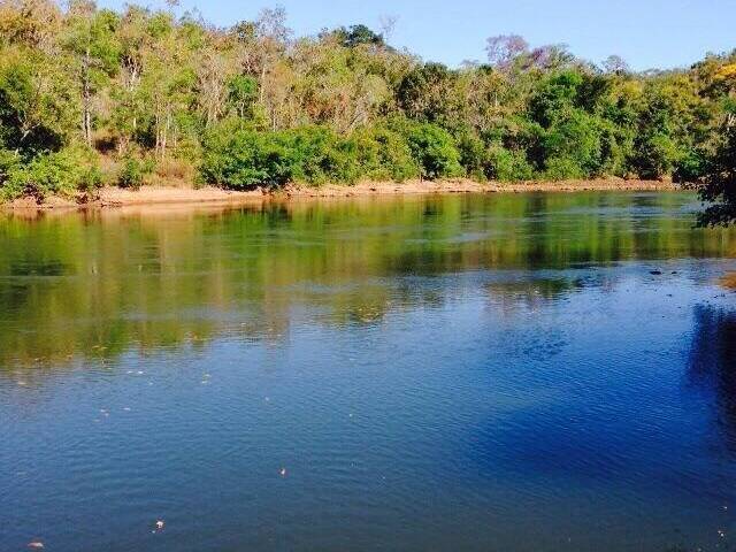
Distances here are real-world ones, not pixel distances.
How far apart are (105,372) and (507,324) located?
10.8 metres

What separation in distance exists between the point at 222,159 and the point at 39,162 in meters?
18.7

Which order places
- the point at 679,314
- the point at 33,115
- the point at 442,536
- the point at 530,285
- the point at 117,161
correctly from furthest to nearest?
the point at 117,161
the point at 33,115
the point at 530,285
the point at 679,314
the point at 442,536

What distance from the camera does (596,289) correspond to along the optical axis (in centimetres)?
2873

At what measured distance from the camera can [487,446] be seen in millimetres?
13789

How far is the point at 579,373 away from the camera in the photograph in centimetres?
1814

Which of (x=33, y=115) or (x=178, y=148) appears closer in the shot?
(x=33, y=115)

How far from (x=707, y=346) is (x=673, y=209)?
4799 cm

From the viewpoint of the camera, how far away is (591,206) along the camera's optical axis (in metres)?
70.8

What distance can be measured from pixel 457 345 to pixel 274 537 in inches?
416

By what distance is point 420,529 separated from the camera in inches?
433

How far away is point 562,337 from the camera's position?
21.5 metres

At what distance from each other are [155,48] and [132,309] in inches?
2362

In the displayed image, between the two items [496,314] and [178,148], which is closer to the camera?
[496,314]

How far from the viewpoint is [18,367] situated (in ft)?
61.0

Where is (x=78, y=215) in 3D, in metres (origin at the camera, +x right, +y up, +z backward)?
(-19.53, 4.08, -55.56)

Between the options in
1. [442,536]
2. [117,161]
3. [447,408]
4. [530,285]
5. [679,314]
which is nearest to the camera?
[442,536]

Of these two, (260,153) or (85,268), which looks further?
(260,153)

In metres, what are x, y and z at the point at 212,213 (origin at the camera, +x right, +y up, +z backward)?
(-11.39, 4.58, -60.12)

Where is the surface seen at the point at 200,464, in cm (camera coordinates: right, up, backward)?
(-267, -300, -1313)

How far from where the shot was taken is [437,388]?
1705cm

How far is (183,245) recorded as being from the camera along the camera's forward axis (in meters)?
39.8

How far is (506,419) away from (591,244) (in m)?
28.7
